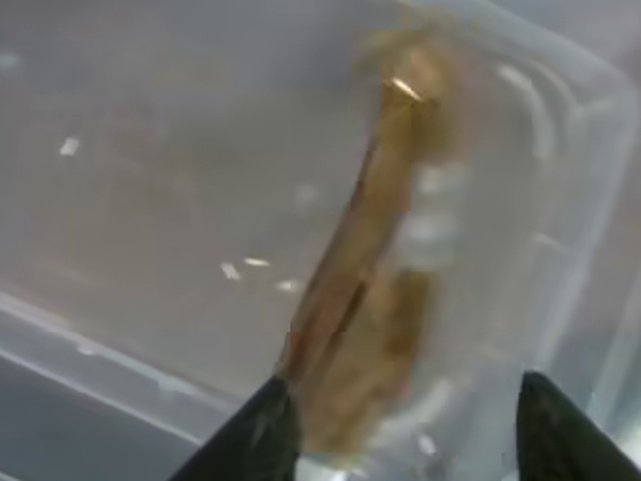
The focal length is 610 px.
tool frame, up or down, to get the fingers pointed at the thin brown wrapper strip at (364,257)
down
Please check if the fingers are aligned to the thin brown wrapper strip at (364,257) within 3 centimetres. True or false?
False
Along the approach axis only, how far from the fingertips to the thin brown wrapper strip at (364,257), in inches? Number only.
4.9
